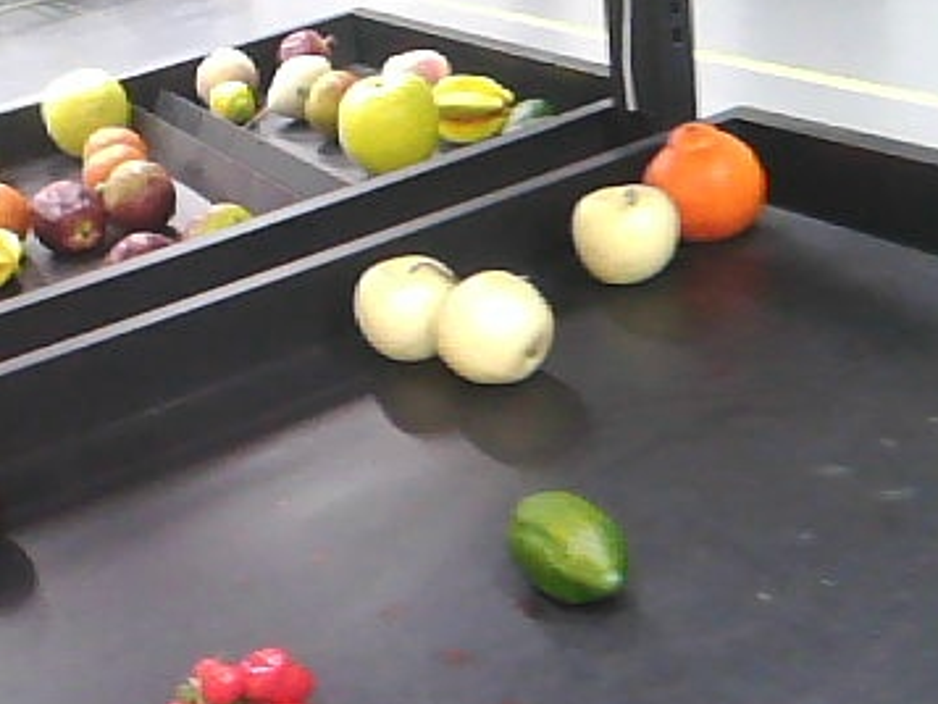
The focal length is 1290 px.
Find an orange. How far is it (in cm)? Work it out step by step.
Location: (710, 174)
Endpoints: (673, 130), (744, 231)
Span in pixels = sqrt((744 - 673)^2 + (231 - 130)^2) = 123 px
True span: about 10.3 cm
Distance = focal length * true span / span in pixels = 1290 * 10.3 / 123 = 108.0 cm
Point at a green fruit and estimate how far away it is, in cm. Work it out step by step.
Location: (566, 542)
Endpoints: (510, 519), (625, 576)
Span in pixels = sqrt((625 - 510)^2 + (576 - 519)^2) = 128 px
True span: about 7.4 cm
Distance = focal length * true span / span in pixels = 1290 * 7.4 / 128 = 74.6 cm
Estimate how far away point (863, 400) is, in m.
0.84
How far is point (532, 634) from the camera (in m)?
0.70
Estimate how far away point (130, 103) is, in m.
1.72
